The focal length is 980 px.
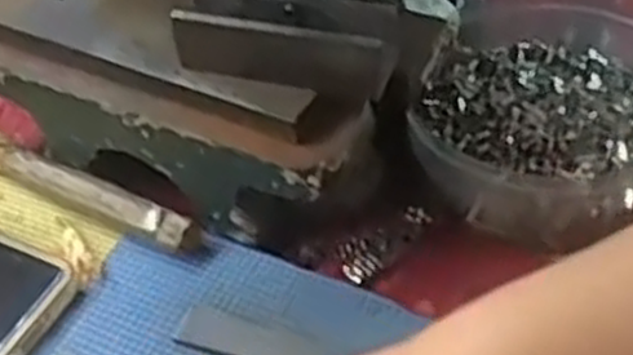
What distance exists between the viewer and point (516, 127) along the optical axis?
1.524 ft

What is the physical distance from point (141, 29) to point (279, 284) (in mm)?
136

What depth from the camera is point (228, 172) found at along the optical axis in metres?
0.419

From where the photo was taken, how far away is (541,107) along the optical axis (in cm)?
46.7

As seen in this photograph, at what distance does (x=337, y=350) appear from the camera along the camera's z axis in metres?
0.407

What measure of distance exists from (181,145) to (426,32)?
0.408ft

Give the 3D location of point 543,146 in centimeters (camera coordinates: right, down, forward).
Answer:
(10.5, -1.4, 45.6)

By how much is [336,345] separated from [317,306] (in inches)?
0.94

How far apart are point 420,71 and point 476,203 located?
0.066 metres

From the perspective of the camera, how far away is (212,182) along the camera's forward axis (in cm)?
43.2

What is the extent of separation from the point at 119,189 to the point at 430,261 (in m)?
0.150

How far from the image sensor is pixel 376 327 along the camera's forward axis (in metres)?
0.412

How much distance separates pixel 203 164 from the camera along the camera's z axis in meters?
0.425

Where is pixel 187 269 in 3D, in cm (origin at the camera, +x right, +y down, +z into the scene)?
(-5.8, 4.2, 44.2)

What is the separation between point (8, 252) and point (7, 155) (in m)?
0.068

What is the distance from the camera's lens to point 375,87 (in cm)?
39.5

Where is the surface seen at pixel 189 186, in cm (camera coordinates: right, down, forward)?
(-5.8, 0.4, 44.3)

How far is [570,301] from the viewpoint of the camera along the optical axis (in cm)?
28.4
